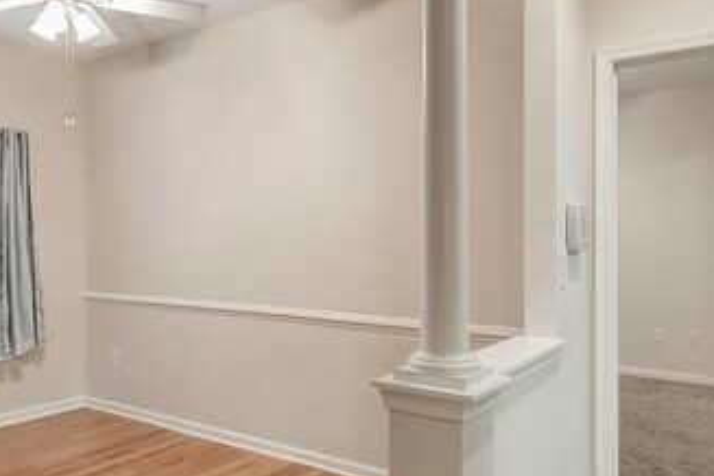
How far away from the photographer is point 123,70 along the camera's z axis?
176 inches

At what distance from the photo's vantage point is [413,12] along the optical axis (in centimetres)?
324

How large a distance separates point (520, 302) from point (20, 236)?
3.32 m

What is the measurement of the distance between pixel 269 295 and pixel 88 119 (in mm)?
2200

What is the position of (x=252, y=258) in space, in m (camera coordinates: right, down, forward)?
(-0.66, 0.13, 3.85)

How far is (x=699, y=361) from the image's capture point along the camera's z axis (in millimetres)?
5816

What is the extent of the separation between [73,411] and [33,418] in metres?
0.28

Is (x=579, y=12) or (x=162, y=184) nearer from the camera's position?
(x=579, y=12)

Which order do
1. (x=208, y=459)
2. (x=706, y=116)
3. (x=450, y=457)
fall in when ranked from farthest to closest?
(x=706, y=116) > (x=208, y=459) > (x=450, y=457)

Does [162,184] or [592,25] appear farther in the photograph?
[162,184]

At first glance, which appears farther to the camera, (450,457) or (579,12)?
(579,12)

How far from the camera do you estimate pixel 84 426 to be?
4.20m

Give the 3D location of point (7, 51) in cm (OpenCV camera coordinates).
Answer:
(-245, -130, 421)

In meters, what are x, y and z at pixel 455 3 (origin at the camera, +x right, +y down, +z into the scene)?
(0.25, -0.61, 1.66)

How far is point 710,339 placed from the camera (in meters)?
5.78

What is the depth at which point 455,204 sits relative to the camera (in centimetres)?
167

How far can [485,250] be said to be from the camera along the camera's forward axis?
3056 mm

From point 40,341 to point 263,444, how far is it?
1844mm

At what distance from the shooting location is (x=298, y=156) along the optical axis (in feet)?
12.0

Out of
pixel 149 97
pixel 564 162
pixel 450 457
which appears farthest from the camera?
pixel 149 97

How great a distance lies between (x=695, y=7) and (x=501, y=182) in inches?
39.6

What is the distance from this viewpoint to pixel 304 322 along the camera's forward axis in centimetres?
362

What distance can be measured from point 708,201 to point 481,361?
487 cm
